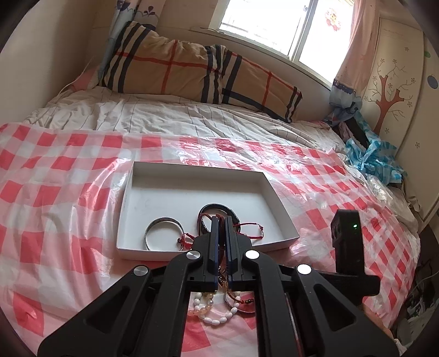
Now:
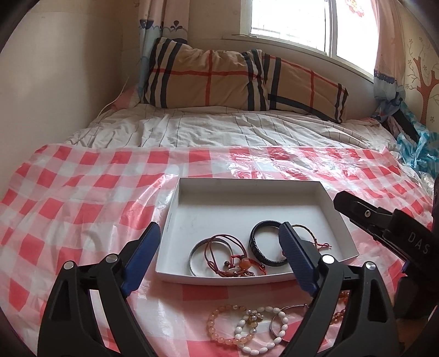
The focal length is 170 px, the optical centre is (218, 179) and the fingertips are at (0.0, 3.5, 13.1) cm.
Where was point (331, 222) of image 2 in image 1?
[273, 208]
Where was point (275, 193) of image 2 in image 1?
[221, 180]
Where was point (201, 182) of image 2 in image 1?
[153, 166]
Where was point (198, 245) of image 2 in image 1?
[152, 223]
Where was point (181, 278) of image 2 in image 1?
[140, 252]
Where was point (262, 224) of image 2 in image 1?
[209, 206]
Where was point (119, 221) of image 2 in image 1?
[78, 202]
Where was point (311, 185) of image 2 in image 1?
[255, 175]
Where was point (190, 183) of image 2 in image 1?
[143, 166]
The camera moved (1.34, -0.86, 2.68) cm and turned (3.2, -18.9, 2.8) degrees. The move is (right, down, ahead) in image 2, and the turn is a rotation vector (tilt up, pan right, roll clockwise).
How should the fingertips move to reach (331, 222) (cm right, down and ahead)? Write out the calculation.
In image 1: (273, 208)
Lens distortion: too large to triangulate
Depth ~ 25.9 cm
Right of the camera ~ 21.3 cm
Down from the camera ~ 8.1 cm
Offset = (right, down, depth) - fingertips = (21.3, 8.1, 25.9) - (0.0, 3.5, 13.1) = (21.3, 4.6, 12.8) cm
Between the fingers? no
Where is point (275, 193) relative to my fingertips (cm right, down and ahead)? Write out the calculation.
In image 1: (221, 180)
Lens distortion: small
Without the rotation = (221, 180) rotated by (-3.2, 18.9, -2.8) degrees = (280, 188)
Shift in x = 280 - 275 = 5 px, too small to triangulate
Depth ~ 32.4 cm
Right of the camera ~ 11.4 cm
Down from the camera ~ 2.9 cm
Offset = (right, down, depth) - fingertips = (11.4, 2.9, 32.4) - (0.0, 3.5, 13.1) = (11.4, -0.6, 19.3) cm
Between the fingers? no
